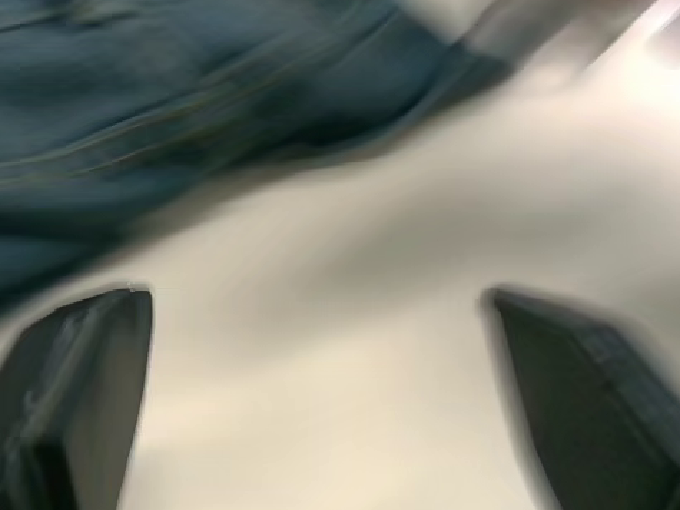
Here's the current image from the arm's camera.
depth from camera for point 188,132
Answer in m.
About 0.194 metres.

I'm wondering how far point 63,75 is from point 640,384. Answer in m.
About 0.186 metres.

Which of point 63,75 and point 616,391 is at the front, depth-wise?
Point 616,391.

